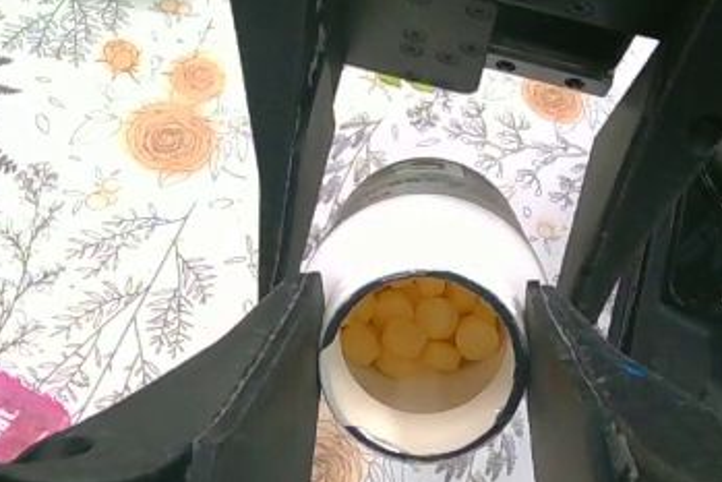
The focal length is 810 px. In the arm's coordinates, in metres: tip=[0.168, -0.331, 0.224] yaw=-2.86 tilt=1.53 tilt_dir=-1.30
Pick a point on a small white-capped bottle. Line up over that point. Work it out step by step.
Small white-capped bottle: at (423, 261)
Where the gripper would land: (425, 300)
Error right in the image ≈ -0.004 m
Error up in the image ≈ 0.002 m
Image right, in the arm's axes = (cos(yaw), sin(yaw)) = (cos(-2.86), sin(-2.86)) = (-0.961, -0.278)
Image up, in the arm's axes = (-sin(yaw), cos(yaw)) = (0.278, -0.961)
Move = error right * image right + error up * image up = -0.004 * (-0.961, -0.278) + 0.002 * (0.278, -0.961) = (0.004, -0.001) m
Goal = tip + move = (0.168, -0.331) + (0.004, -0.001) = (0.172, -0.332) m
Length of the move = sqrt(0.004^2 + (-0.001)^2) = 0.004 m
Lined up before the move (within 0.02 m)? 0.004 < 0.02, so yes
